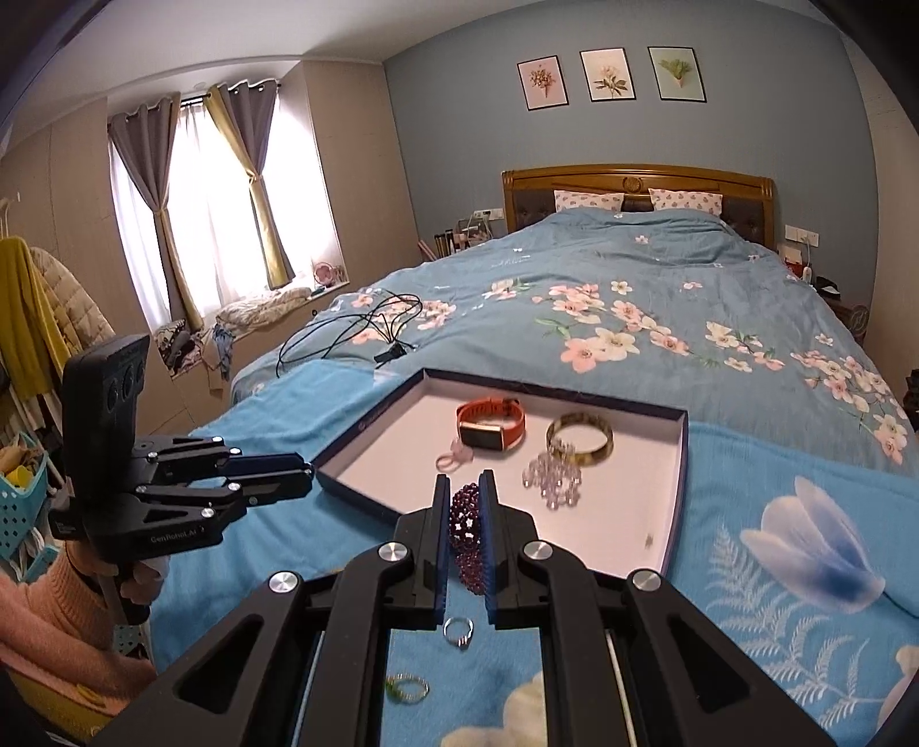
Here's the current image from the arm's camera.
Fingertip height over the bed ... 4.7 inches.
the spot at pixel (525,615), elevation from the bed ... 5.6 inches.
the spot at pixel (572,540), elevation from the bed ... 0.0 inches.
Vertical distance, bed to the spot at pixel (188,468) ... 4.5 inches.
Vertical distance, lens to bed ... 8.7 inches.
